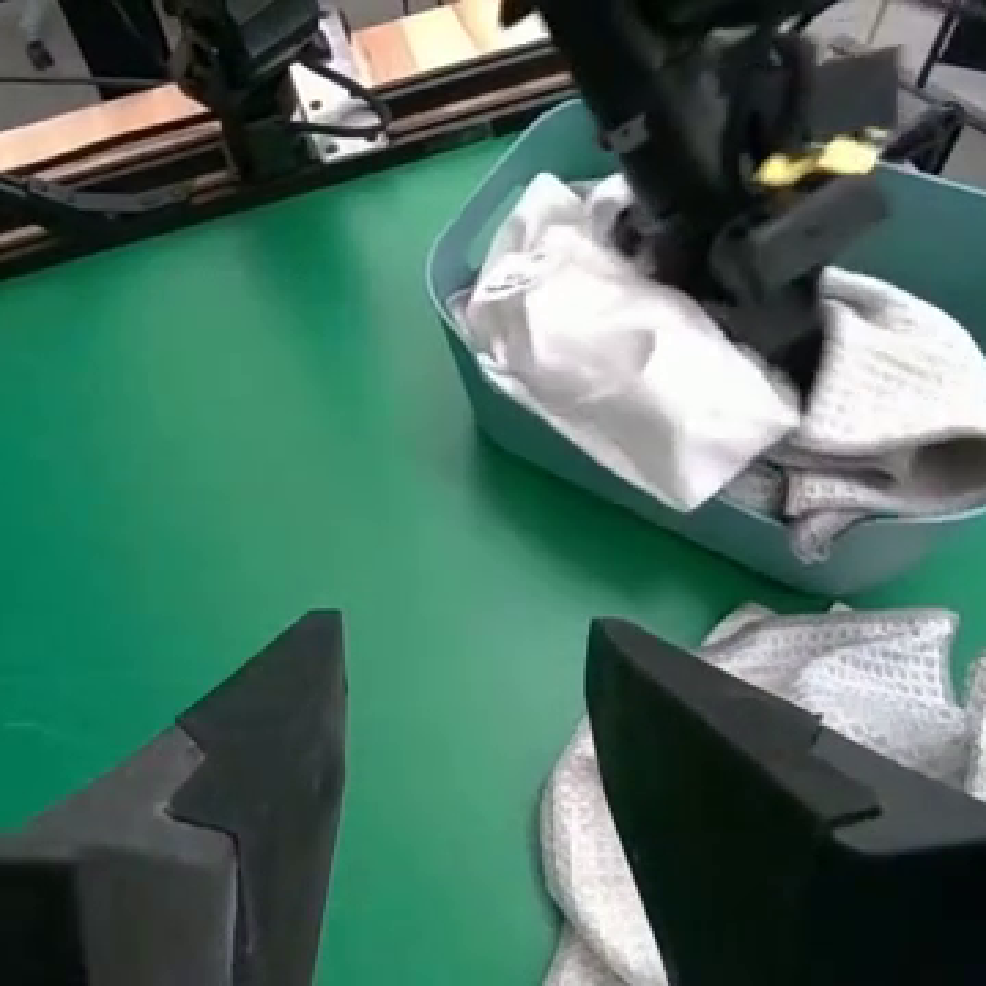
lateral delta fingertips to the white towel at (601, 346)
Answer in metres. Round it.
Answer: Probably 0.08m to the right.
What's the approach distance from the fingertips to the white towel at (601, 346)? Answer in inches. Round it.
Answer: Estimated 11in.
